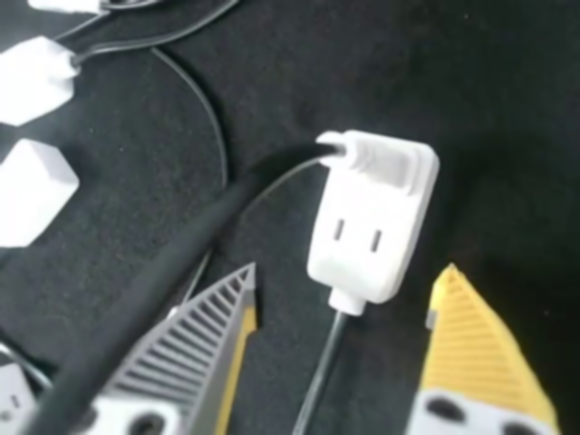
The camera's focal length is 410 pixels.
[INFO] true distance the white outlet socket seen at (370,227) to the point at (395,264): 1.4 centimeters
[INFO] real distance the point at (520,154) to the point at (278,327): 10.2 centimeters
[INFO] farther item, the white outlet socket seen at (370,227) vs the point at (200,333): the white outlet socket seen at (370,227)
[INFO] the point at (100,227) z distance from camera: 19.5 centimeters
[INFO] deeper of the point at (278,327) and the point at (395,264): the point at (278,327)
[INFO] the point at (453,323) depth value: 9.9 centimeters
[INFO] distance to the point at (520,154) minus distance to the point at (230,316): 2.8 centimeters
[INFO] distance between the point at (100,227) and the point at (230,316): 11.9 centimeters
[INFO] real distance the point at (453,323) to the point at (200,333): 6.0 centimeters
